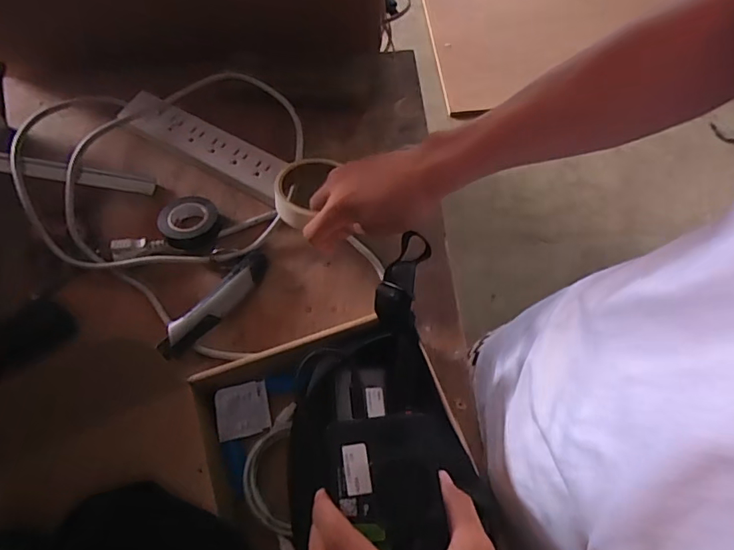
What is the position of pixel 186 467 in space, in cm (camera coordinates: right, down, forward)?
(-14.9, 15.9, 41.5)

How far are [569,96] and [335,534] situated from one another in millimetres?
354

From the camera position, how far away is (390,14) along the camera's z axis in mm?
1004

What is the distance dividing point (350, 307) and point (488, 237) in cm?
100.9

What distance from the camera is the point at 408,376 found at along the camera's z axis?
45.7 cm

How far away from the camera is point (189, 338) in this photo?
20.32 inches

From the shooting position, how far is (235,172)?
58.8 cm

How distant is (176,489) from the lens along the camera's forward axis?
1.341 ft

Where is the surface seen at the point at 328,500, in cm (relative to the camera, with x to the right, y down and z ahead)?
(-2.5, 14.6, 32.7)

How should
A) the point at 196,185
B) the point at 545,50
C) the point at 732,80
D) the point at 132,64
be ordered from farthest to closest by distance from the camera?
the point at 545,50
the point at 132,64
the point at 196,185
the point at 732,80

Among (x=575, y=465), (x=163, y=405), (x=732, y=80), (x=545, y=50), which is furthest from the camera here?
(x=545, y=50)

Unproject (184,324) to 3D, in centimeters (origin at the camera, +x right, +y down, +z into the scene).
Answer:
(-18.6, 5.1, 51.4)

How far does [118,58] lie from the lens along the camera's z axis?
70.5cm

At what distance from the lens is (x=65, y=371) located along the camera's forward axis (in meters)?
0.45

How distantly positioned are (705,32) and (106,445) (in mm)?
557

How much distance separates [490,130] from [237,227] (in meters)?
0.31

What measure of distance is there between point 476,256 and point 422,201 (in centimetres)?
104.6

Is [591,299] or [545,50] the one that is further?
[545,50]

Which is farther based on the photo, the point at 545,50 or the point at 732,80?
the point at 545,50

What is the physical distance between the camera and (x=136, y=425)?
17.19 inches

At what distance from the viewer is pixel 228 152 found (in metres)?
0.60

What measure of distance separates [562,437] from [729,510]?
0.421 feet

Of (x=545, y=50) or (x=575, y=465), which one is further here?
(x=545, y=50)
